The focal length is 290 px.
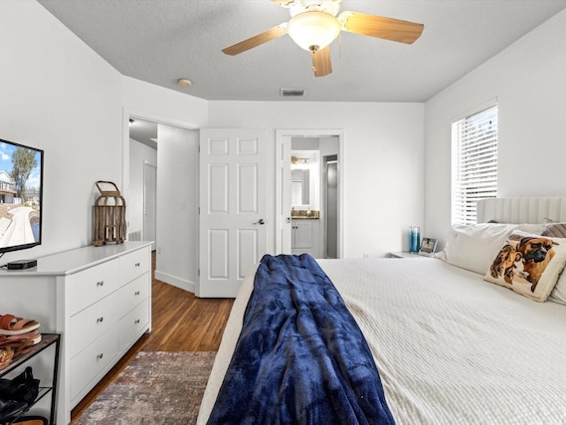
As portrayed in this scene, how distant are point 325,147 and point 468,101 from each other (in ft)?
9.55

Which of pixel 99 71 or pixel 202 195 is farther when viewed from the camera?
pixel 202 195

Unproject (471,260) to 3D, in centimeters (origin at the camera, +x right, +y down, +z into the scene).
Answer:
(130, 33, 200)

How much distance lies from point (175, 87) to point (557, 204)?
3745 mm

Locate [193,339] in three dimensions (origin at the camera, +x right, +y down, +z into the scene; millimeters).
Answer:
(-791, 1129, 2590)

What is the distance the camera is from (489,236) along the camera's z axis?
1.95 m

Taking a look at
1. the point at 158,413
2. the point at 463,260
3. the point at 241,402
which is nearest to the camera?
the point at 241,402

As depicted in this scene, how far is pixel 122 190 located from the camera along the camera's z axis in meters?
3.10

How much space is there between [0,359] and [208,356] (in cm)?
130

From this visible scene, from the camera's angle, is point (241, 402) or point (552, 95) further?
point (552, 95)

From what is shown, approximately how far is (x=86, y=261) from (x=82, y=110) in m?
1.40

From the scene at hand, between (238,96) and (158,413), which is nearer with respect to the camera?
(158,413)

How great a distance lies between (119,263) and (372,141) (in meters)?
3.30

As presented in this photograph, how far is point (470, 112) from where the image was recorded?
9.93 feet

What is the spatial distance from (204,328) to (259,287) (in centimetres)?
173

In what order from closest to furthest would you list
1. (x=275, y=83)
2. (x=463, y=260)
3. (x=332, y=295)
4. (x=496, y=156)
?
(x=332, y=295), (x=463, y=260), (x=496, y=156), (x=275, y=83)

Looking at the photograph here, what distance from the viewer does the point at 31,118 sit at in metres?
1.96

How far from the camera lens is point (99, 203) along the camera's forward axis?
276cm

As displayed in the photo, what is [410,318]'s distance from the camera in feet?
3.90

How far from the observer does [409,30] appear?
1.58 meters

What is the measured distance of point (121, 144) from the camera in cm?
306

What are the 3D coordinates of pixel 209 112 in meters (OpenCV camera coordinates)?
(-0.99, -1.34, 3.95)

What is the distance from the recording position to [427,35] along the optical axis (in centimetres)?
238
